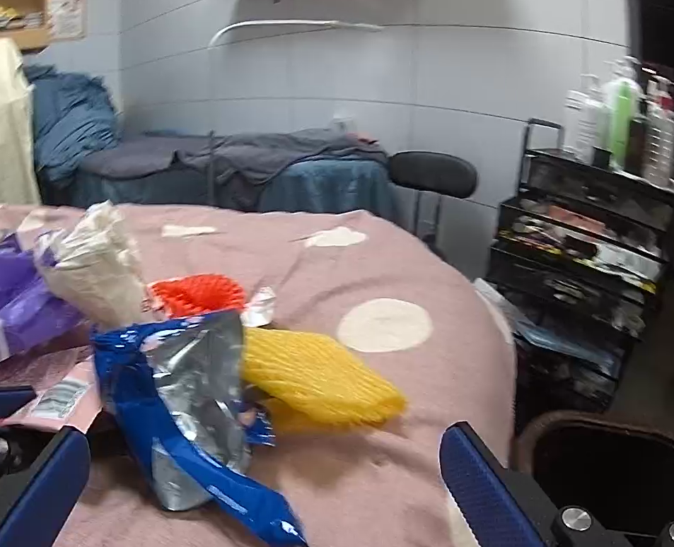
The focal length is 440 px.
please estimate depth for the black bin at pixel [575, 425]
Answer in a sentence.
Relative to the camera, the black bin at pixel [575, 425] sits at a depth of 0.319 metres.
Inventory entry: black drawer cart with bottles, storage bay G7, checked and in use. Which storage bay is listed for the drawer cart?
The drawer cart is listed under storage bay G7.
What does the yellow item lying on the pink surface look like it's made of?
Stretchy plastic foam netting
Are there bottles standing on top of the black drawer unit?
Yes, several bottles
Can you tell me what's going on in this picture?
A gripper is positioned over a pink spotted cloth scattered with empty wrappers and packaging, in a room with a bottle-topped drawer cart, a dark stool and a blue-covered bed along the wall.
